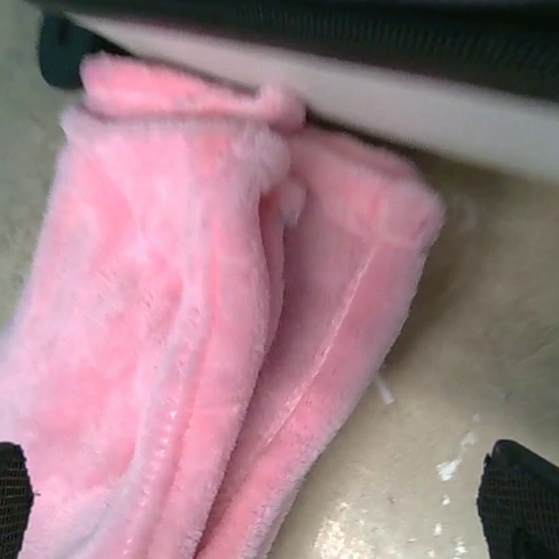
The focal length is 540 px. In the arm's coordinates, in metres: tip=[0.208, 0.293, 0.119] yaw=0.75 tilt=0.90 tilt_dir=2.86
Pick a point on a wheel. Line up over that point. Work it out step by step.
Wheel: pixel (64, 41)
Going straight down, the gripper lands at: (427, 447)
Gap right in the image ≈ -0.158 m
Gap up in the image ≈ 0.206 m
Image right, in the arm's axes = (cos(yaw), sin(yaw)) = (cos(0.75), sin(0.75)) = (0.732, 0.682)
Image up, in the arm's axes = (-sin(yaw), cos(yaw)) = (-0.682, 0.732)
Move = gap right × image right + gap up × image up = -0.158 × (0.732, 0.682) + 0.206 × (-0.682, 0.732) = (-0.256, 0.043) m
New position = tip + move = (0.208, 0.293) + (-0.256, 0.043) = (-0.048, 0.336) m
Length of the move = √((-0.256)² + 0.043²) = 0.260 m
Lined up already (within 0.02 m)? 0.260 ≥ 0.02, so no
